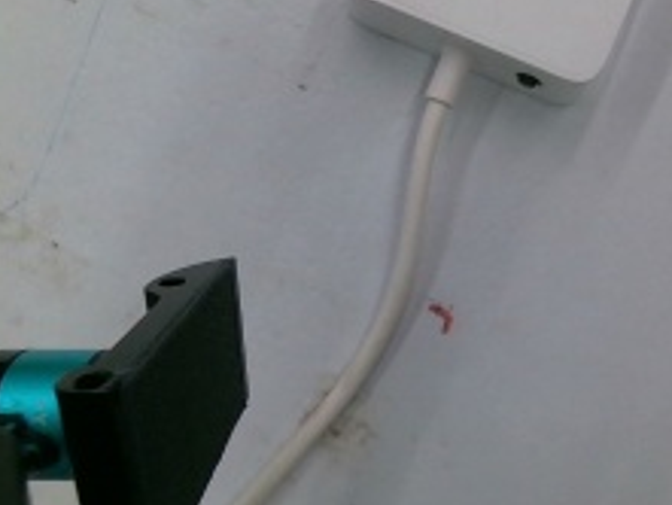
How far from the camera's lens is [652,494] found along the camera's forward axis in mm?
217

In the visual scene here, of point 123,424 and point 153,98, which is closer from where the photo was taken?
point 123,424

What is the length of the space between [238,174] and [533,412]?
0.13 m

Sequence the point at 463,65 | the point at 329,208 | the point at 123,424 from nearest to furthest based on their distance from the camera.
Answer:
the point at 123,424 < the point at 463,65 < the point at 329,208

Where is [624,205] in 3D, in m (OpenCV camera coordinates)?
(0.100, -0.016, 0.219)

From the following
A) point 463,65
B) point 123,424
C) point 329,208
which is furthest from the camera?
point 329,208

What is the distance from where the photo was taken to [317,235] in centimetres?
23.4

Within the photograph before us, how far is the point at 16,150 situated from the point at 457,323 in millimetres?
167

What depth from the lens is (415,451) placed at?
0.752 feet

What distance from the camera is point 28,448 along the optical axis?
80 millimetres

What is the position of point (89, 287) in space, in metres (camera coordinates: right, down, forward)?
(-0.086, 0.013, 0.246)

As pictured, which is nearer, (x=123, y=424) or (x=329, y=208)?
(x=123, y=424)

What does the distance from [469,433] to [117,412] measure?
0.18 metres

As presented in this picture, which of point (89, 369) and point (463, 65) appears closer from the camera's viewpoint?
point (89, 369)

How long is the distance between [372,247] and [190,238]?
2.54 inches

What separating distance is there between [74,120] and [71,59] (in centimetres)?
2.1

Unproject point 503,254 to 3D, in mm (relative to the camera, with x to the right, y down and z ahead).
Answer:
(58, 1, 225)

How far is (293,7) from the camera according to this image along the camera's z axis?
0.23 meters

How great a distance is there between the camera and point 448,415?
227 millimetres

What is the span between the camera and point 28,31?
0.25 m

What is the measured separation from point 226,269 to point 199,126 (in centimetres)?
14.2

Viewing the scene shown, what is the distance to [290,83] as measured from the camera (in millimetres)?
236

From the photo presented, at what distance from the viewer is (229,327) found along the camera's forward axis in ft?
0.36
